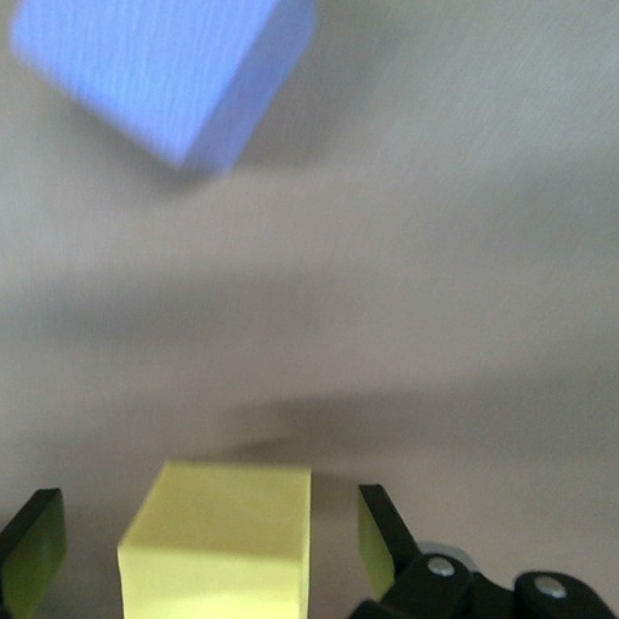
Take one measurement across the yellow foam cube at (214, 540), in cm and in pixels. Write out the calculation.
True size ≈ 5.6 cm
Edge pixels: (123, 540), (308, 540)
Size in pixels = 308 - 123 = 185 px
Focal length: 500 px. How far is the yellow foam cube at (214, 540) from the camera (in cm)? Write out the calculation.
Distance from the camera = focal length · true size / size in pixels = 500 · 5.6 / 185 = 15.1 cm
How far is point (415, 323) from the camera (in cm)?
19.4
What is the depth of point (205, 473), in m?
0.199
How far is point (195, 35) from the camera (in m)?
0.127
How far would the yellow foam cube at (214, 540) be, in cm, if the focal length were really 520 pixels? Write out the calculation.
Distance from the camera = focal length · true size / size in pixels = 520 · 5.6 / 185 = 15.7 cm
